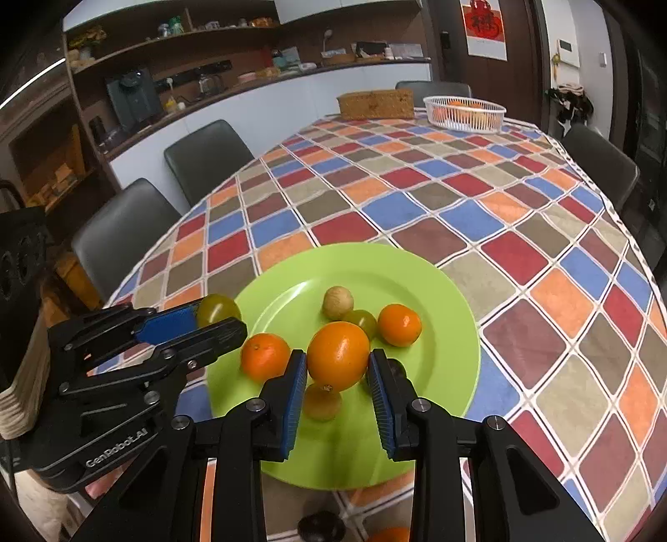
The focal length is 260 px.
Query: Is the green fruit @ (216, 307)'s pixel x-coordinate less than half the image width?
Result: Yes
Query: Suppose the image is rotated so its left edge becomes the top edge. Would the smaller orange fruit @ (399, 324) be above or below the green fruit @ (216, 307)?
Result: Below
